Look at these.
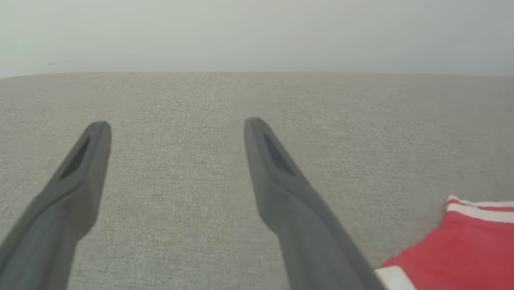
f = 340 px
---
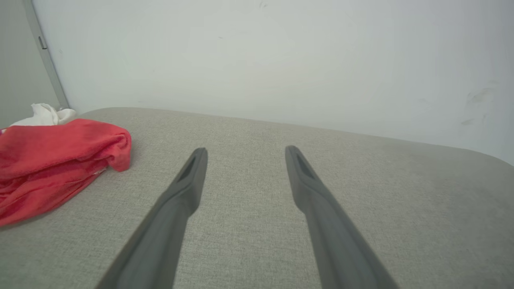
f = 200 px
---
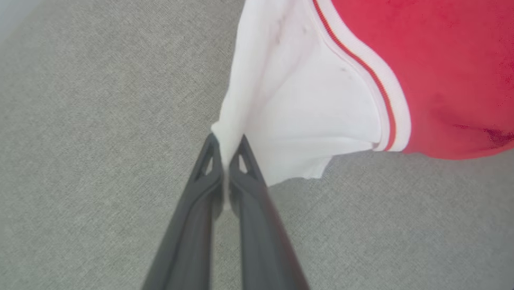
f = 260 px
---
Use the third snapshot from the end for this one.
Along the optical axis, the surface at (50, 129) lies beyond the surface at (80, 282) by 11.1cm.
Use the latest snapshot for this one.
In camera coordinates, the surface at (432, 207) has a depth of 20.7cm.
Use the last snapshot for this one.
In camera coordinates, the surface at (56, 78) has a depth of 22.8cm.
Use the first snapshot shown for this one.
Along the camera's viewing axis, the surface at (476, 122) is 33.0cm out.
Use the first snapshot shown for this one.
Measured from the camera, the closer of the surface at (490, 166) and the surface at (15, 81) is the surface at (490, 166).
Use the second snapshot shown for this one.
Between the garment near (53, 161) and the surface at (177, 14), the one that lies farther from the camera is the surface at (177, 14).
